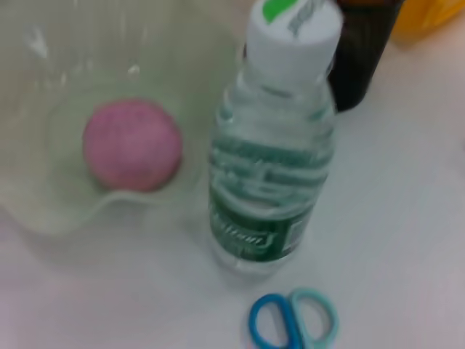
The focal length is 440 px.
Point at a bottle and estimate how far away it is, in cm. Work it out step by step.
Location: (272, 145)
Edge pixels: (212, 131), (332, 139)
Apparent span = sqrt((332 - 212)^2 + (139 - 131)^2) = 120 px
Physical span: about 5.4 cm
Depth = focal length * physical span / apparent span = 440 * 5.4 / 120 = 19.8 cm
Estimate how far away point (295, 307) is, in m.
0.270
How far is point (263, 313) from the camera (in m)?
0.272
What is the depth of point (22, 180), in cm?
32.0
